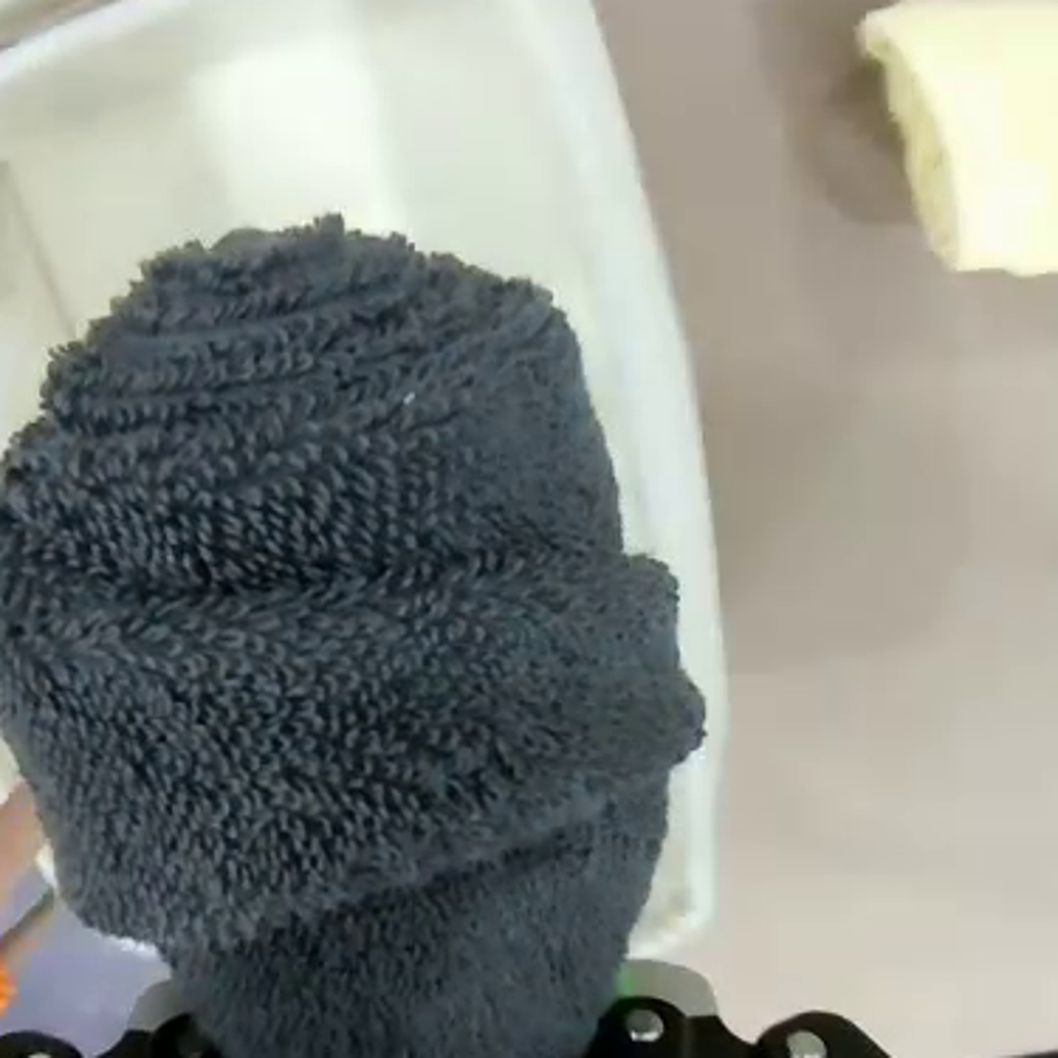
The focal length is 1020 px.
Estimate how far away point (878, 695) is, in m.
0.388
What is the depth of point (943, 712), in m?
0.386
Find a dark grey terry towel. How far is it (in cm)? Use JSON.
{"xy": [348, 709], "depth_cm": 8.4}
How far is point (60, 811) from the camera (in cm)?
8.8
